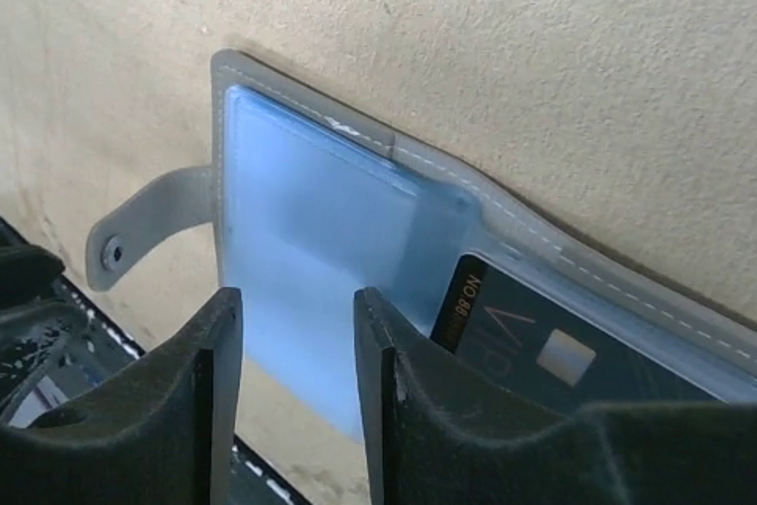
fingertip distance (the black credit card)	0.054 m
